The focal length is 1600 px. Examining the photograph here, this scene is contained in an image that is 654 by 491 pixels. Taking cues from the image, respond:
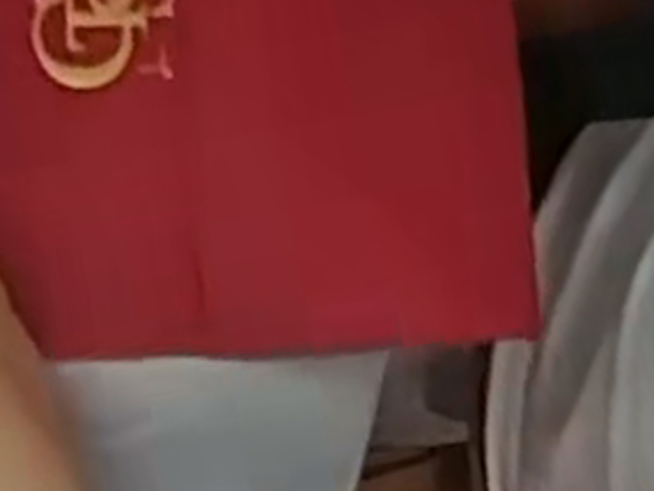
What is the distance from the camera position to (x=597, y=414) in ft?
1.269

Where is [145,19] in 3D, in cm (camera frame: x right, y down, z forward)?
(-3.8, -4.8, 33.6)

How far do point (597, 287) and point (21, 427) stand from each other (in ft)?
0.656

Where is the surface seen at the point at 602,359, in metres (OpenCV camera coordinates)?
(0.066, 0.027, 0.391)

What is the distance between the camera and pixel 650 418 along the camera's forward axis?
1.223 feet

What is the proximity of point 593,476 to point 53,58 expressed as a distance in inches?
6.34

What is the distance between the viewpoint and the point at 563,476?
0.401 metres

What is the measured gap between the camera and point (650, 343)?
1.243 feet

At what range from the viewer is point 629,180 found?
400mm

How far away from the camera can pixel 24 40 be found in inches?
13.07

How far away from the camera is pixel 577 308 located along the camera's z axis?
0.403 meters

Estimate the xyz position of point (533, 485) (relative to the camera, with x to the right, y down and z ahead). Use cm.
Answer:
(5.3, 6.1, 41.8)

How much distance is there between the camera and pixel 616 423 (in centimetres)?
38.1

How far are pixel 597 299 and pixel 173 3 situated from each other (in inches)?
5.28

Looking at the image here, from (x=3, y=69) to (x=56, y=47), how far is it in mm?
12

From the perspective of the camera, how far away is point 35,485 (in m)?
0.230
